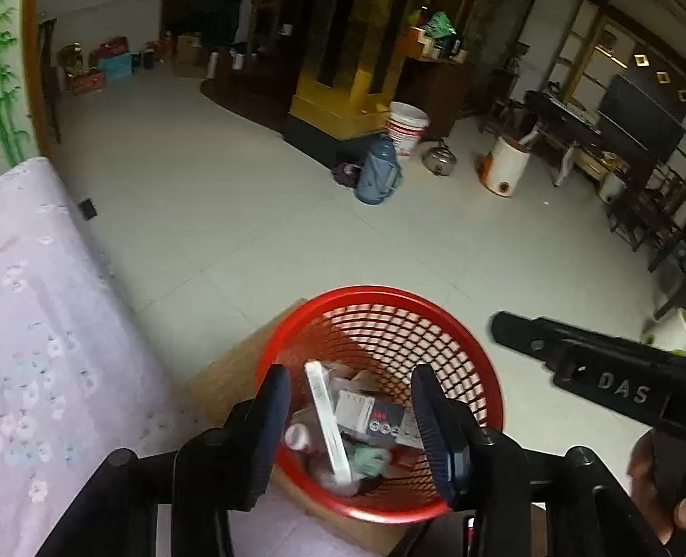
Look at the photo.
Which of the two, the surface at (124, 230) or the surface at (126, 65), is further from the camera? The surface at (126, 65), by depth.
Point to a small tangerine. I don't see a small tangerine.
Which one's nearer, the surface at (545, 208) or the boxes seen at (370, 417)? The boxes seen at (370, 417) is closer.
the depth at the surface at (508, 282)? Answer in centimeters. Looks like 161 cm.
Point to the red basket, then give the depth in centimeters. (484, 387), 27 cm
